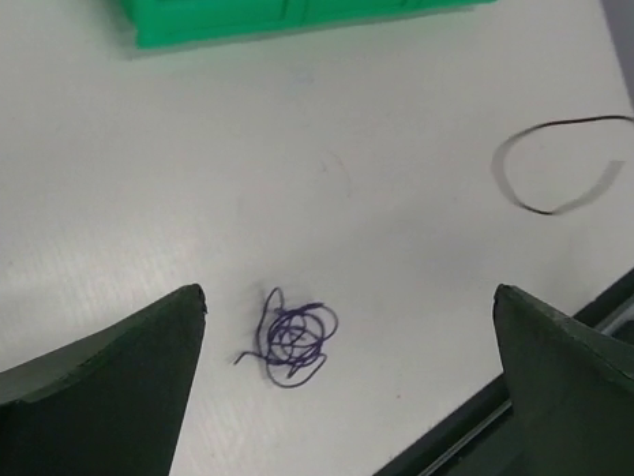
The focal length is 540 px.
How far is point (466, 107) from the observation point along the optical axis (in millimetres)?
510

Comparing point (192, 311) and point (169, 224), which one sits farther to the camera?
point (169, 224)

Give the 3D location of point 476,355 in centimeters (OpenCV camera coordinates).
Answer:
(14.5, 10.7, 47.8)

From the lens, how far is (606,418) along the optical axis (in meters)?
0.081

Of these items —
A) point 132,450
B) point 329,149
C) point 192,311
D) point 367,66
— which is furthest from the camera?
point 367,66

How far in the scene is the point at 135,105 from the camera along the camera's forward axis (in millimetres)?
348

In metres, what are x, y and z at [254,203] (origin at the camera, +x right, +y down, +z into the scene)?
(-0.044, -0.024, 0.382)

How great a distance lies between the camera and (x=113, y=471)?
0.316 feet

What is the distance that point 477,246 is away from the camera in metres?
0.495

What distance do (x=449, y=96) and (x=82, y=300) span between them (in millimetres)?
360

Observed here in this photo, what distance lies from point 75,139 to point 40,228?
0.057 metres

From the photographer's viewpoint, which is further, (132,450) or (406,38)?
(406,38)

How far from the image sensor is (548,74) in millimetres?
588

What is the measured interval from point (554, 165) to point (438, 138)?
0.175m

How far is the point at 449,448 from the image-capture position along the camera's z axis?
0.452 meters

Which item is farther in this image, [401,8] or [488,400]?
[488,400]

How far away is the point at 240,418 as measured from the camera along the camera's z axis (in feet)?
1.178

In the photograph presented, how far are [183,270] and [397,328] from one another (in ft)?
0.594

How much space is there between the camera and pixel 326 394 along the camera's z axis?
15.54 inches

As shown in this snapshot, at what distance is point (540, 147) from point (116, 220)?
1.444 ft

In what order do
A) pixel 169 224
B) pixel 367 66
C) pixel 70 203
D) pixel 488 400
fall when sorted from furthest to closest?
1. pixel 488 400
2. pixel 367 66
3. pixel 169 224
4. pixel 70 203

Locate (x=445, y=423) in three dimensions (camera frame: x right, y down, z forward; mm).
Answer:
(110, 159, 451)

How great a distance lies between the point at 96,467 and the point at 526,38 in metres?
0.611
